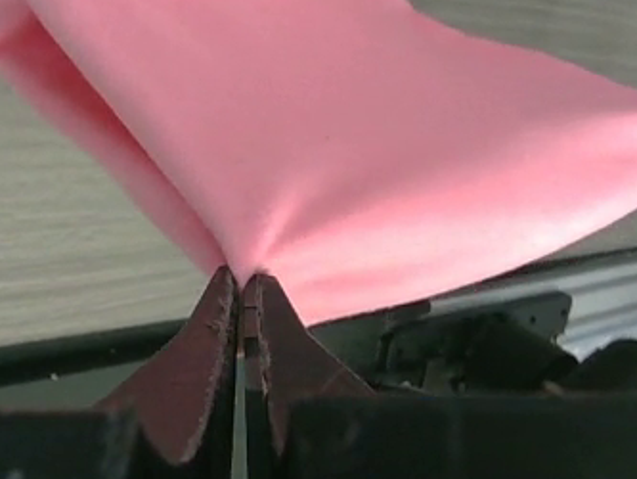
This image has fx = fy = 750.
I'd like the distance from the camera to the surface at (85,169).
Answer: About 326 mm.
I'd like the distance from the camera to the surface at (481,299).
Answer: About 541 mm.
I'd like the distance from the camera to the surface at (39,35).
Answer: About 251 mm.
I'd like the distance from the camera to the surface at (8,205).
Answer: About 310 mm.
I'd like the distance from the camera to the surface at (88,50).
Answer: About 205 mm.
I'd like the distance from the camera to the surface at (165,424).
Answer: About 78 mm.
